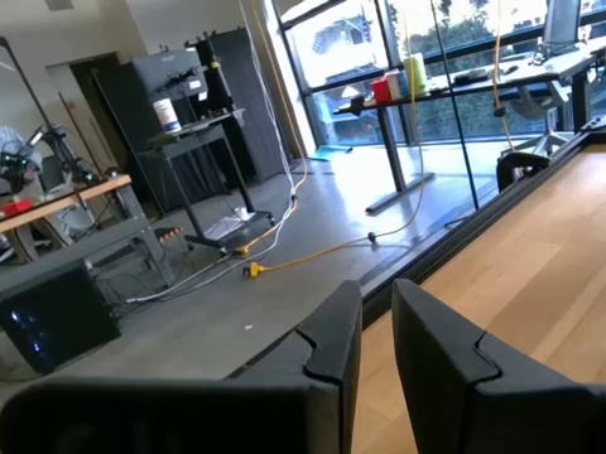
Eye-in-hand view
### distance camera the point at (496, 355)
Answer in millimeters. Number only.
65

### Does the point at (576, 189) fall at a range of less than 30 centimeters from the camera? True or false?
False

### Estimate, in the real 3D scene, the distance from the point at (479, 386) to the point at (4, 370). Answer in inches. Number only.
124.3

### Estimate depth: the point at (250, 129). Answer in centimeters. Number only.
436.2

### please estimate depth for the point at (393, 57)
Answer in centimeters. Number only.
350.5

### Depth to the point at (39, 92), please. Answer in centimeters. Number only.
377.4

